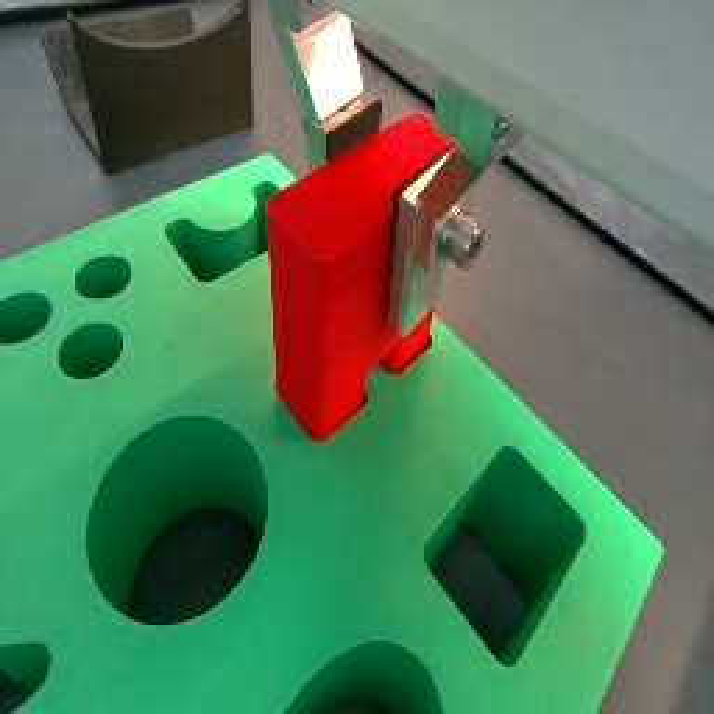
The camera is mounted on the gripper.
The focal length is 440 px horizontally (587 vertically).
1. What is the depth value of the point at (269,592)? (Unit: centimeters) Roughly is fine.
approximately 13 centimeters
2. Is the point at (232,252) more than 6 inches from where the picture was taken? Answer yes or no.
yes
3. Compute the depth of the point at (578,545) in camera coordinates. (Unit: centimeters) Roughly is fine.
approximately 15 centimeters
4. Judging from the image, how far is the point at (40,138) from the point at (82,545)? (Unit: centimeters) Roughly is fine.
approximately 29 centimeters
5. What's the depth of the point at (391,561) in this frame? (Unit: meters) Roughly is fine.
approximately 0.14 meters
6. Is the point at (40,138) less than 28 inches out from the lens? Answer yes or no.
yes
